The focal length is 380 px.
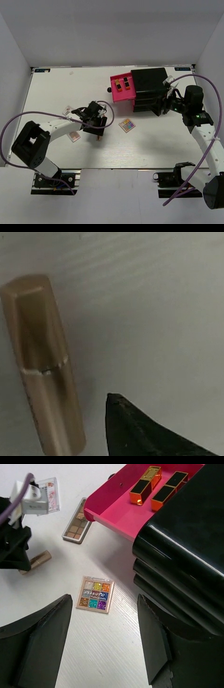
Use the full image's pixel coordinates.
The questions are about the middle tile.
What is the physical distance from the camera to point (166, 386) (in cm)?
18.7

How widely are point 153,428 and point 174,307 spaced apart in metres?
0.07

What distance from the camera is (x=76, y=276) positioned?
0.15 meters

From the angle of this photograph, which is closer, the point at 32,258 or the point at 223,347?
the point at 32,258

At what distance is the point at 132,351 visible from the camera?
173 mm

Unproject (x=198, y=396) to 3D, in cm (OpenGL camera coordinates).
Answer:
(4.2, -2.6, -19.5)

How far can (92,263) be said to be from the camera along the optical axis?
150 millimetres

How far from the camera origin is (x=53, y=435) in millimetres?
165

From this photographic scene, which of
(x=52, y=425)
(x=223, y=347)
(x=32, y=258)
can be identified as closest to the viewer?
(x=32, y=258)

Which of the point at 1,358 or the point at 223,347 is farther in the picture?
the point at 223,347

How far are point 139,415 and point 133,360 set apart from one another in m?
0.06

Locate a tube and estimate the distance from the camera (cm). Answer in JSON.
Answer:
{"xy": [45, 369], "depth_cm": 14.8}

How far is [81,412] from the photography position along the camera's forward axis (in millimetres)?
180

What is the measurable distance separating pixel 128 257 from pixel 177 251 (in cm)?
2.0

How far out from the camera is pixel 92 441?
19.0 cm

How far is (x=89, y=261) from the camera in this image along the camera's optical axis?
149mm

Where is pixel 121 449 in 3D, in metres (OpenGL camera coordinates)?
(0.003, -0.032, -0.117)
